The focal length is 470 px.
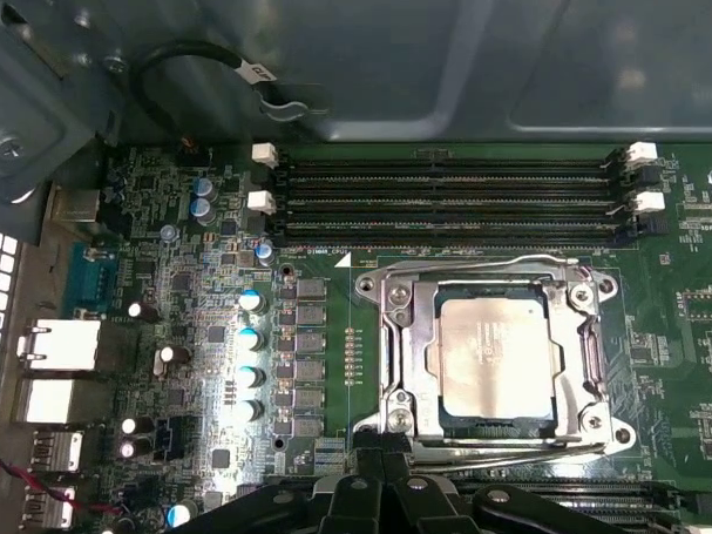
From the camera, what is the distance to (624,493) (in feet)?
0.537

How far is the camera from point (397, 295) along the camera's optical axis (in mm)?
181

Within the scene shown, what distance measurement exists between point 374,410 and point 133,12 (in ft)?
0.503

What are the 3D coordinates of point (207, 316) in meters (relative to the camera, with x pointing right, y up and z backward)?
(-0.060, -0.020, -0.185)

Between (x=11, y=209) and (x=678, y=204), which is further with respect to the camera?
(x=678, y=204)

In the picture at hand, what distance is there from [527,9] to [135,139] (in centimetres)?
16.1

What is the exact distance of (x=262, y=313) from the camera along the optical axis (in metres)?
0.185

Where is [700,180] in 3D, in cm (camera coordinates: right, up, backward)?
(14.5, 3.7, -19.5)

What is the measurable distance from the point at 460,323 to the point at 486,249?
34 millimetres

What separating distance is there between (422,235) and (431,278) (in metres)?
0.019

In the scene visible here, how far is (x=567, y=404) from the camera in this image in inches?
6.59

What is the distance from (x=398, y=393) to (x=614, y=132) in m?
0.140

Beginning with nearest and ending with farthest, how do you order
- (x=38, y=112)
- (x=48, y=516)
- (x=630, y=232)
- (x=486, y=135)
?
(x=38, y=112)
(x=48, y=516)
(x=630, y=232)
(x=486, y=135)

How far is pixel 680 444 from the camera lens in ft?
0.556

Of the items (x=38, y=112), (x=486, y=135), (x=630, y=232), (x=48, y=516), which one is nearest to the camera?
(x=38, y=112)

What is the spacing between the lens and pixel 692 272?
0.607 feet

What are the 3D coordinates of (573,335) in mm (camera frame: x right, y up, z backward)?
(82, -26, -174)

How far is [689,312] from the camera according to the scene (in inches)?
7.13

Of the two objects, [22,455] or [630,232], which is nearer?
[22,455]

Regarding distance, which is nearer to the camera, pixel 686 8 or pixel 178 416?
pixel 686 8

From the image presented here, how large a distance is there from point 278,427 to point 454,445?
66mm

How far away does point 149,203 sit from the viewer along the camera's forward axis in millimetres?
199

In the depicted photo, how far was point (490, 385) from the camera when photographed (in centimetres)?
16.8
